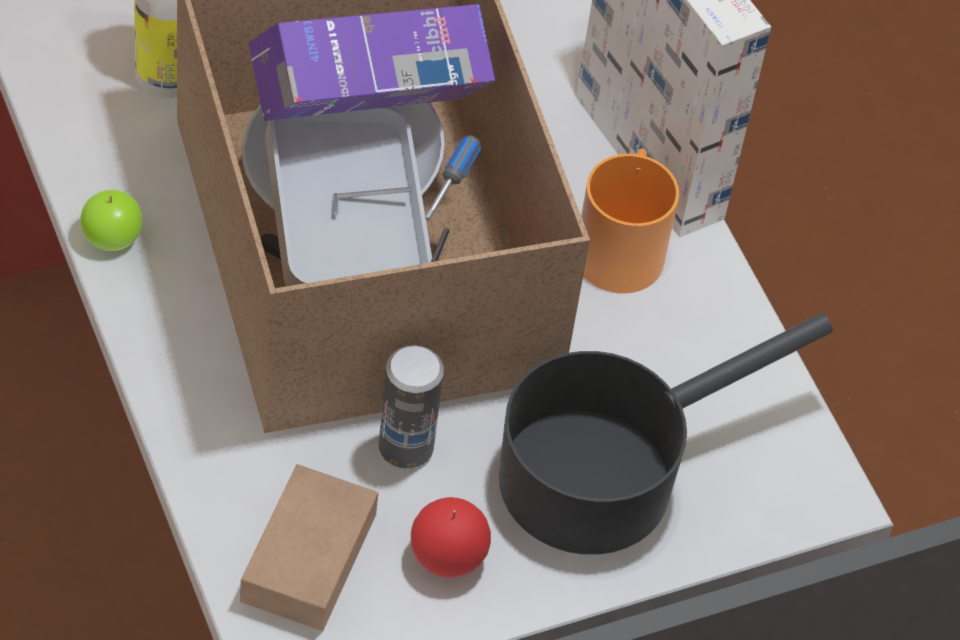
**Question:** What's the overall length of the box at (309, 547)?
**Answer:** approximately 0.14 m

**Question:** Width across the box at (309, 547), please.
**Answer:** approximately 0.09 m

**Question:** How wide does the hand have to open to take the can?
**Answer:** approximately 0.05 m

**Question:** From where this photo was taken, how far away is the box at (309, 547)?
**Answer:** approximately 2.63 m

